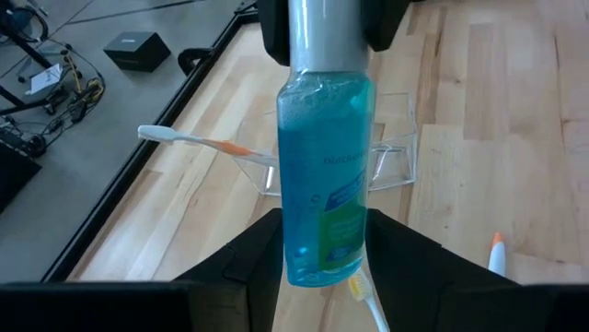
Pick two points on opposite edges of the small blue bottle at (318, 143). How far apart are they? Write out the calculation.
Real size ≈ 2.7 cm
Endpoints: (279, 143), (370, 143)
Size in pixels = 370 - 279 = 91 px
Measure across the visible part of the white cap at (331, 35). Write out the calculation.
Real size ≈ 1.9 cm
Endpoints: (290, 35), (362, 35)
Size in pixels = 362 - 290 = 72 px
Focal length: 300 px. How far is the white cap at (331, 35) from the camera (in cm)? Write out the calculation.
Depth = focal length × real size / size in pixels = 300 × 1.9 / 72 = 7.9 cm
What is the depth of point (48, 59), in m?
3.111
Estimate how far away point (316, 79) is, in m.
0.080
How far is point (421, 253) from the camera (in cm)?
7.1
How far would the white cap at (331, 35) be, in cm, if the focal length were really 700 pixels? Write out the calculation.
Depth = focal length × real size / size in pixels = 700 × 1.9 / 72 = 18.5 cm
